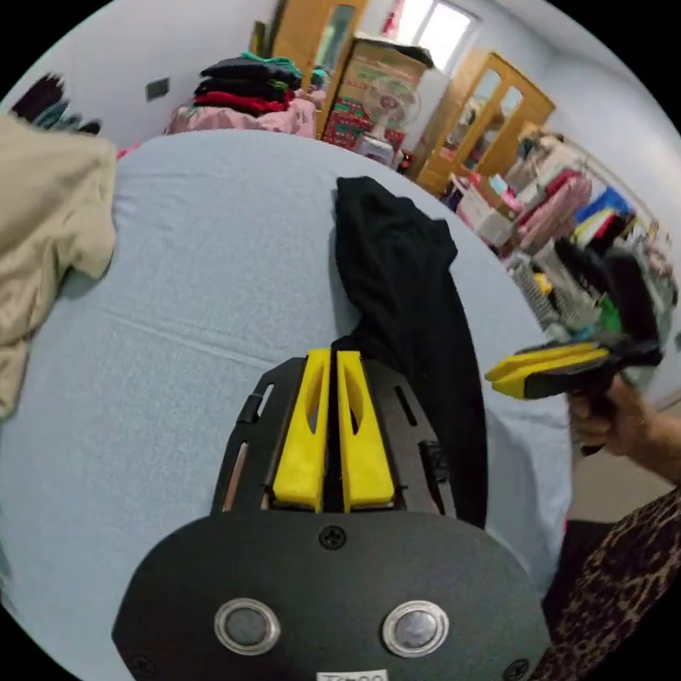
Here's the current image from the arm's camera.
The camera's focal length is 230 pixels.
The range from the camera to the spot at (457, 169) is 108 inches.
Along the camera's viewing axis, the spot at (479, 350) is 15 inches out.
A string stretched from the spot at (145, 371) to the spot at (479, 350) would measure 20 inches.
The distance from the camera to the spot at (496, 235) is 88 inches.
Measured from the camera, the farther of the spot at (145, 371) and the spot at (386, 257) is the spot at (386, 257).
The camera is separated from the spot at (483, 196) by 84 inches.
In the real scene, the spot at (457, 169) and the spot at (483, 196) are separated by 43 inches, point to point.
